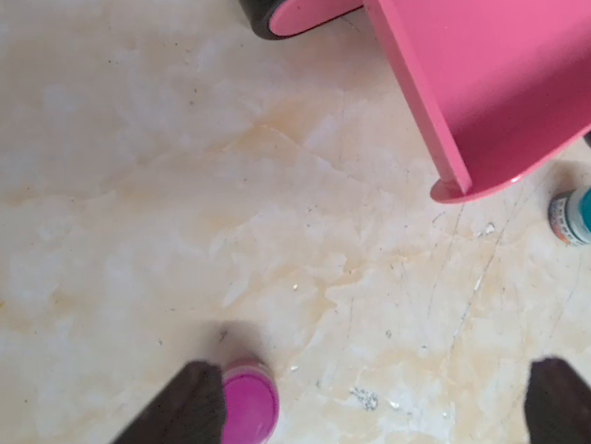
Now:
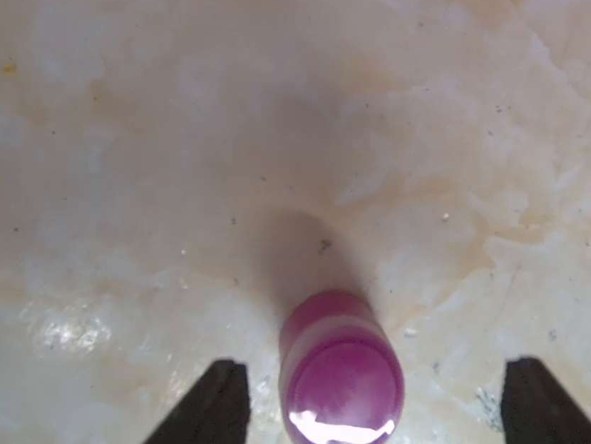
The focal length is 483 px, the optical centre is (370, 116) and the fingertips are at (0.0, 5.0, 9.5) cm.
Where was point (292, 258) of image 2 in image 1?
[204, 351]
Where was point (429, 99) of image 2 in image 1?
[264, 221]
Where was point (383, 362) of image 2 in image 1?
[269, 396]
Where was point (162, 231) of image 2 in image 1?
[117, 366]
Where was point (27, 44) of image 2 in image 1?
[8, 286]
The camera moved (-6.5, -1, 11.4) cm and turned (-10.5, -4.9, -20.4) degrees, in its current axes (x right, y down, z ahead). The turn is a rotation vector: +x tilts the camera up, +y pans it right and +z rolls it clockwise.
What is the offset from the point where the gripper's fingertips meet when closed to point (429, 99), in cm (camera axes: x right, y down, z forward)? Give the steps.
In image 1: (264, 221)
Lens distortion: small
With the camera's turn undone = (264, 221) rotated by (10.5, 4.9, 20.4) degrees = (294, 97)
Parallax in x = 294 - 429 = -135 px
Pixels from centre = 294 - 370 = -76 px
Depth = (focal length * move right - pixels from centre * move ahead) / parallax = (483 * (-6.5) - (-76) * 11.4) / (-135) = (-3139.5 - (-866.4)) / (-135) = -2273.1 / (-135) = 16.8 cm
Right of the camera = (x - centre x) * depth / focal length = (429 - 370) * 16.8 / 483 = 2.1 cm
Down from the camera = (y - centre y) * depth / focal length = (99 - 116) * 16.8 / 483 = -0.6 cm
From the fingertips = (right, down, depth) - fingertips = (2.1, -0.6, 16.8) - (0.0, 5.0, 9.5) = (2.1, -5.6, 7.3) cm
If I closed now, would that point be between the fingertips? no
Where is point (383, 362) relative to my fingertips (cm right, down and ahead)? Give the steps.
In image 1: (269, 396)
Lens distortion: small
With the camera's turn undone = (269, 396) rotated by (10.5, 4.9, 20.4) degrees = (249, 246)
Parallax in x = 249 - 383 = -134 px
Pixels from centre = 249 - 370 = -121 px
Depth = (focal length * move right - pixels from centre * move ahead) / parallax = (483 * (-6.5) - (-121) * 11.4) / (-134) = (-3139.5 - (-1379.4)) / (-134) = -1760.1 / (-134) = 13.1 cm
Right of the camera ≈ 0.3 cm
Down from the camera ≈ 6.3 cm
From the fingertips = (right, down, depth) - fingertips = (0.3, 6.3, 13.1) - (0.0, 5.0, 9.5) = (0.3, 1.3, 3.6) cm
If I closed now, would that point be between the fingertips? no
